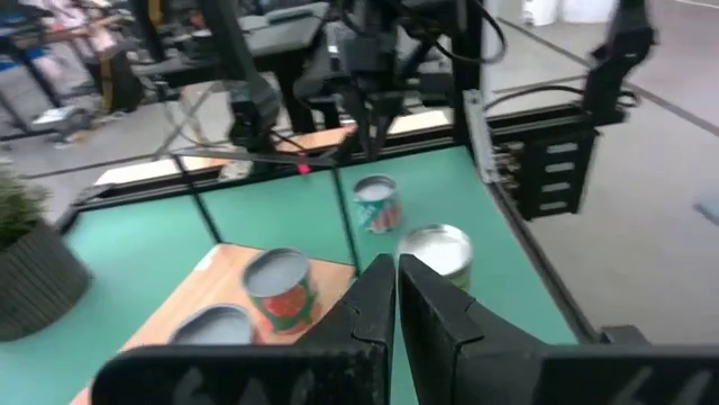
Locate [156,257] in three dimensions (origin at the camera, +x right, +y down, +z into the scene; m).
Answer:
(-0.308, 0.076, 0.541)

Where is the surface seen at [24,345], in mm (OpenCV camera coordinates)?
(-420, 173, 447)

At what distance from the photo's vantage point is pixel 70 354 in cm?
42.4

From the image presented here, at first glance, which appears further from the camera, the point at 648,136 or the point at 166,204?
the point at 648,136

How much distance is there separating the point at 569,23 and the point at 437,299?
16.087ft

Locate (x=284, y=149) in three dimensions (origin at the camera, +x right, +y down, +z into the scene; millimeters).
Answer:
(-156, -114, 727)

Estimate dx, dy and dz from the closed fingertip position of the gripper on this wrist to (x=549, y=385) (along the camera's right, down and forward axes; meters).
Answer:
(0.009, -0.001, -0.074)

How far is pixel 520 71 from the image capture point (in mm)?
3133

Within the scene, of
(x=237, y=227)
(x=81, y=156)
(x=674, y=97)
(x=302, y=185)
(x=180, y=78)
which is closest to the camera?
(x=237, y=227)

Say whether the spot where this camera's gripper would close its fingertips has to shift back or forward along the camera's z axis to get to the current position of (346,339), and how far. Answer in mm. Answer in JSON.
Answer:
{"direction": "back", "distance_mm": 50}

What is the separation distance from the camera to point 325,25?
1.160 meters

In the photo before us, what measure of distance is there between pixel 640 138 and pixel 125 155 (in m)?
3.703

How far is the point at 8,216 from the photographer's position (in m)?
0.415

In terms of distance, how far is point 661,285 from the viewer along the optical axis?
1.330m

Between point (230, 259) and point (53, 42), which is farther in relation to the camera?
point (53, 42)

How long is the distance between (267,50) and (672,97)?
107.01 inches

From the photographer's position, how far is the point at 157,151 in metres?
2.998

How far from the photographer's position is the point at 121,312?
0.466 m

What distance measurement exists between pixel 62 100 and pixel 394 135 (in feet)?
15.349

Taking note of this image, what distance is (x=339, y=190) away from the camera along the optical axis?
33.9 centimetres

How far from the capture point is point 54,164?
122.00 inches

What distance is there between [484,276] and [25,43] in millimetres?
4675

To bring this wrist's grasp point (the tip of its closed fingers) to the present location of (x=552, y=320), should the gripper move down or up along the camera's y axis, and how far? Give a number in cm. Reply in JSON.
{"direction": "down", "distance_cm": 9.4}

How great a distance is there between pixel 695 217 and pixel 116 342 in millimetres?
2071

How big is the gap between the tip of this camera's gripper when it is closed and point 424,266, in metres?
0.015

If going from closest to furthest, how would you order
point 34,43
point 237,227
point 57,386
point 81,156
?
1. point 57,386
2. point 237,227
3. point 81,156
4. point 34,43

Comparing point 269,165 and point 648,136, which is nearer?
point 269,165
